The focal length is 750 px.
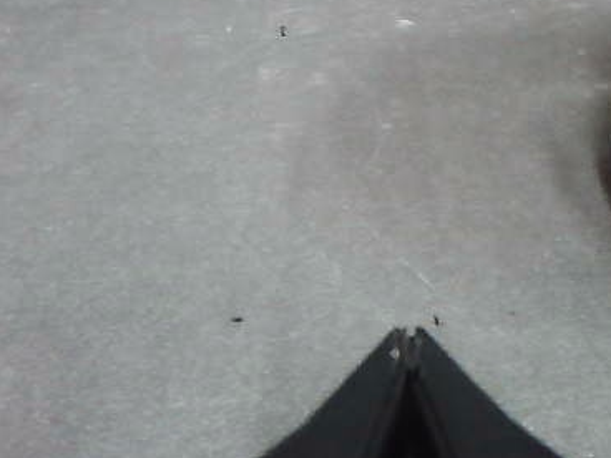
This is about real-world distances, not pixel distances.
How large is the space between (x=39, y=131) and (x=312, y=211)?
15.1cm

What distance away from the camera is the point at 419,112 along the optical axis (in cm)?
38.6

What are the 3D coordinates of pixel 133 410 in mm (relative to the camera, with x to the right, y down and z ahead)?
(-53, 57, 250)

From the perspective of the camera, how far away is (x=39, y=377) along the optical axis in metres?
0.264

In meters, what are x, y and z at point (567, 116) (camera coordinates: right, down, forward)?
(0.134, -0.058, 0.374)

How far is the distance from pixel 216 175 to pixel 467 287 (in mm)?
130

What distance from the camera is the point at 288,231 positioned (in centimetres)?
31.5

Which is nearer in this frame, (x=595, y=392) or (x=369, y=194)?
(x=595, y=392)

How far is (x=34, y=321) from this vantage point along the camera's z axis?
0.934 ft

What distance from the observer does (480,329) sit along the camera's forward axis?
26.5 cm

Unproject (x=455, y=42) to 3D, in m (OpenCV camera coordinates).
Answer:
(0.091, -0.114, 0.448)

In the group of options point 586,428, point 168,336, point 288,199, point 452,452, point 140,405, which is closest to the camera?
point 452,452

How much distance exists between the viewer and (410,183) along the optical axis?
1.106 feet

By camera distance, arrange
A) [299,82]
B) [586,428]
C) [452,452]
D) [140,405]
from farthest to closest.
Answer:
[299,82], [140,405], [586,428], [452,452]

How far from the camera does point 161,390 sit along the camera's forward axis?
0.838 ft

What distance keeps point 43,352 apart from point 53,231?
0.067 metres

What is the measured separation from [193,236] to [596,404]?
169 millimetres

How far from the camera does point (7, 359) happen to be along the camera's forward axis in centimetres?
27.1

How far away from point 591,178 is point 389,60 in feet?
0.494

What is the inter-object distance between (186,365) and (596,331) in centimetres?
14.3

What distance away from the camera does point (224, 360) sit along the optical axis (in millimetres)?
263

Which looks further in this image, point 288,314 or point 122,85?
point 122,85
